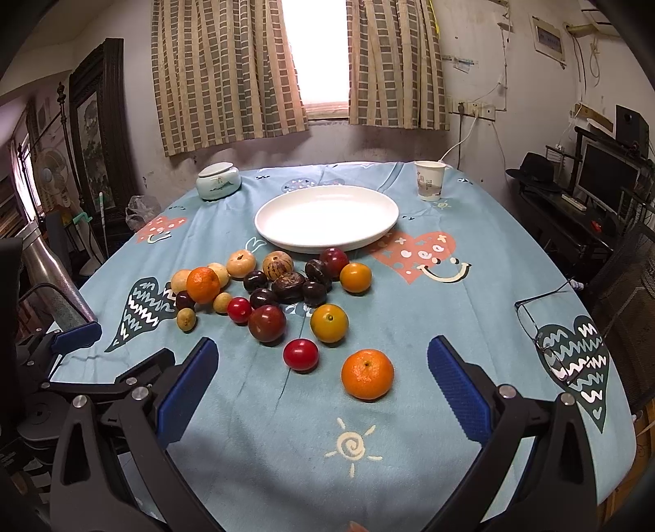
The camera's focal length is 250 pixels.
Compute the depth of the spot at pixel (266, 266) in camera coordinates. Measure in m. Roughly is fine. 0.33 m
Is the spot at pixel (382, 337) nearer the camera than the spot at pixel (433, 129) is? Yes
How far away from the viewer does the spot at pixel (364, 191) sit in m? Roughly is fine. 0.51 m
Please tell me the depth of the spot at pixel (265, 389) as seen from the camera. Measure in m. Roughly is fine. 0.21 m
So which is further, the spot at pixel (525, 226) or the spot at pixel (343, 434)? The spot at pixel (525, 226)
what is distance between the spot at pixel (433, 129) and the spot at pixel (525, 226)
Measure in m. Roughly is fine. 0.89 m
Please determine how far apart the spot at pixel (364, 191) and the spot at pixel (266, 266) are. Measure in m. Roughly is fine. 0.29 m
